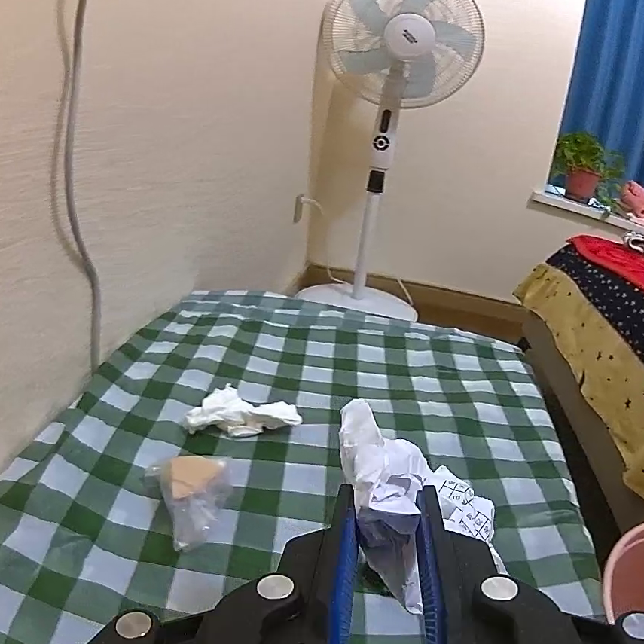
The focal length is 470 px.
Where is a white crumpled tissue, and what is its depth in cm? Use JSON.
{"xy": [242, 413], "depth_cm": 38.2}
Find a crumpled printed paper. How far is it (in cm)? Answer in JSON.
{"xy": [401, 495], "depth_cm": 11.8}
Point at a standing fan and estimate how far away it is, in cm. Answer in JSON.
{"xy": [401, 43], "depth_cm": 95.5}
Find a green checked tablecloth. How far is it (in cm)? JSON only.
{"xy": [13, 532], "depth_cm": 21.6}
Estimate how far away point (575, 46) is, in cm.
119.9
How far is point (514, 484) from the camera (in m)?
0.384
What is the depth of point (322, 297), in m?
1.449
